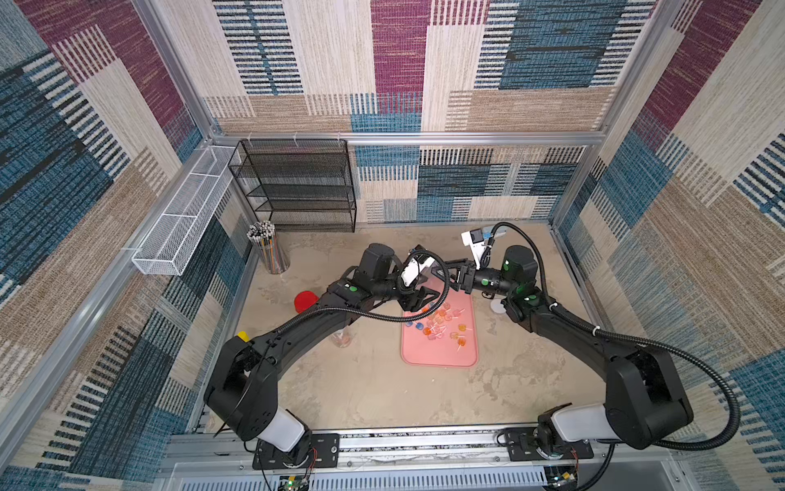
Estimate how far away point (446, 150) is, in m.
1.030
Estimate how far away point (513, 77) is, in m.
0.849
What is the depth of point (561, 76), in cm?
85.1
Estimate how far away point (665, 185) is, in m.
0.756
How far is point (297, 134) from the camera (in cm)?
94.4
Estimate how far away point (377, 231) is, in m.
1.219
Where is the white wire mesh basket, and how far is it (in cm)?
(208, 176), 89.2 cm
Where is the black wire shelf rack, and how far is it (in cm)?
(296, 185), 112.5 cm
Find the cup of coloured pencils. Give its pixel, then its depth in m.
(264, 233), 0.959 m
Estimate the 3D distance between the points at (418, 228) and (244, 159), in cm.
65.6
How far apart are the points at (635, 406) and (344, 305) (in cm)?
46.3
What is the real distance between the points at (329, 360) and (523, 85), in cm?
94.9
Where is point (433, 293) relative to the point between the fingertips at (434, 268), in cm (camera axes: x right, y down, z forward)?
-0.7, 5.9, -3.2
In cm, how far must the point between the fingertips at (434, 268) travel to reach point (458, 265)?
8.0
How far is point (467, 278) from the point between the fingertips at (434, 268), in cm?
10.0
